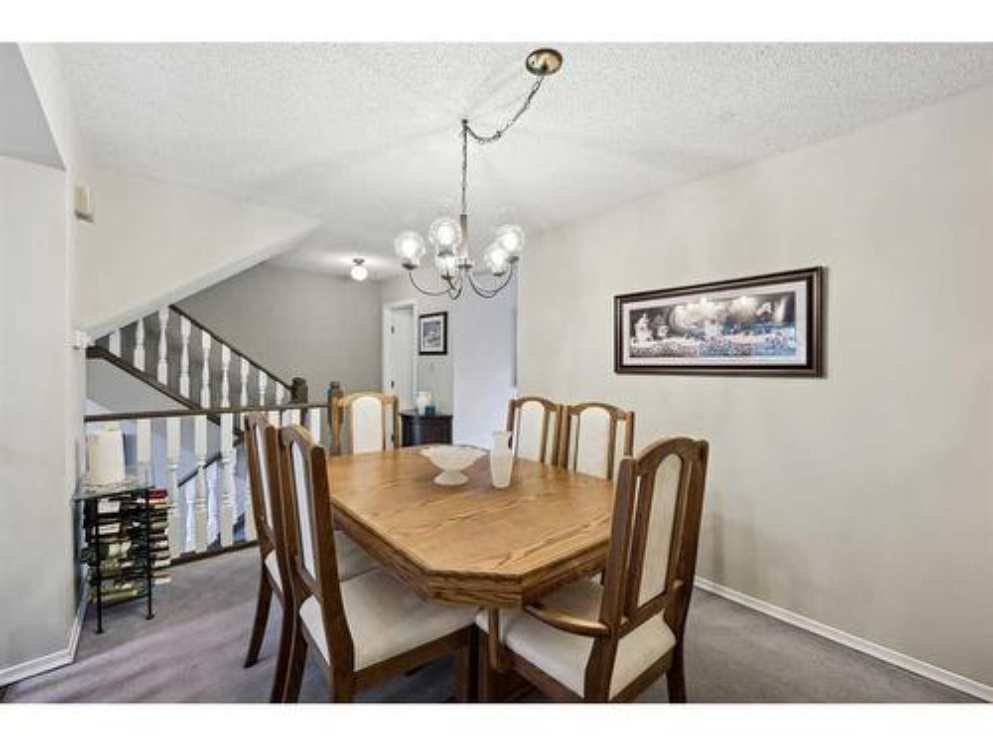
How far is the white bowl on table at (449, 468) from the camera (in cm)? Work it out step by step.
Endpoints: (421, 452), (485, 452)
True span ≈ 26.7 cm
Span in pixels = 485 - 421 = 64 px
Focal length ≈ 460 px
Distance = focal length × true span / span in pixels = 460 × 26.7 / 64 = 191.9 cm
